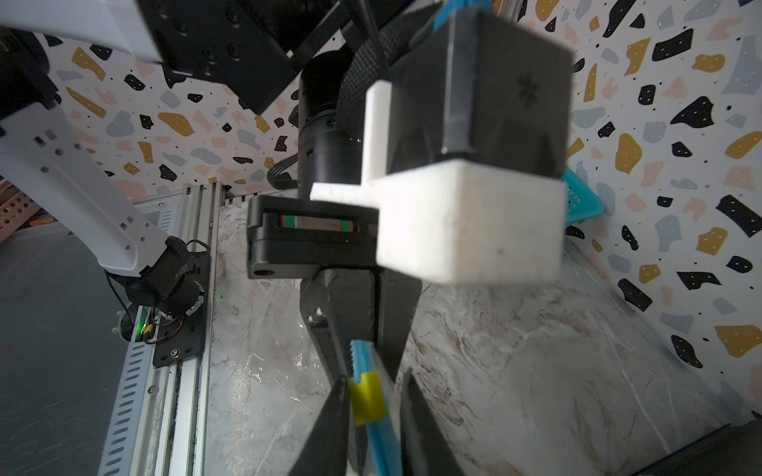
<question>What's the spacing between the jaw tips and the yellow slider at (367, 397) (m)?</question>
<answer>0.008 meters</answer>
